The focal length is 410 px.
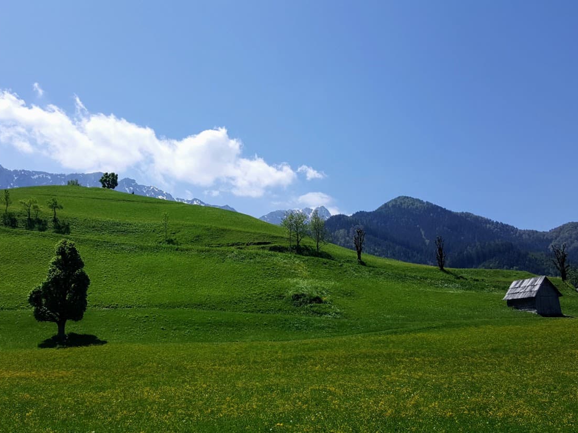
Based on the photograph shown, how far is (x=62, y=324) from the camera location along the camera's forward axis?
5570cm

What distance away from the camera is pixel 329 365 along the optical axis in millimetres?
37342

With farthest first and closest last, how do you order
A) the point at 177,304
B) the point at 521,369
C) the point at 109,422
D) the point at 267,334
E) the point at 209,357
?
the point at 177,304 → the point at 267,334 → the point at 209,357 → the point at 521,369 → the point at 109,422

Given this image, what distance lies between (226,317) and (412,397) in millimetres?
41191

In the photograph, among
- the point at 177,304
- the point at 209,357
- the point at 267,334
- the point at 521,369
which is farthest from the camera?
the point at 177,304

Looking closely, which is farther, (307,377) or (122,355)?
(122,355)

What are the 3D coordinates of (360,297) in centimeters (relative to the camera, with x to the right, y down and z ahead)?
(1389, 1590, 7867)

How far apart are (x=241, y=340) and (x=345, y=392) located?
92.4 feet

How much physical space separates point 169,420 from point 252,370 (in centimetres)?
1361

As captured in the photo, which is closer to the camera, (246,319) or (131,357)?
(131,357)

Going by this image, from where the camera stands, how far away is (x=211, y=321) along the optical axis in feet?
202

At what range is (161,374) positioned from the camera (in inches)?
1404

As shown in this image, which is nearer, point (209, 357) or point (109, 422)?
point (109, 422)

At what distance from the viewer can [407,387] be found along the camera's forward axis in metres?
29.0

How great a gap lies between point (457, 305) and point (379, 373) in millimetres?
48649

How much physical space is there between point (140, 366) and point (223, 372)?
8.78 metres

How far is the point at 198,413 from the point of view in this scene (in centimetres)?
2499

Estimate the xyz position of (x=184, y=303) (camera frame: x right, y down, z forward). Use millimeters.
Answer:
(-17751, 14933, 70084)

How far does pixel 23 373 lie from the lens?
36.2 metres

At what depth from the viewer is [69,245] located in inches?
2381

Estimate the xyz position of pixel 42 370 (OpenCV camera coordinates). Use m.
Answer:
(-22.34, 14.06, 37.73)

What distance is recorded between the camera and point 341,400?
2680cm

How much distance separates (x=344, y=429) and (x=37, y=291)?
51.4 m
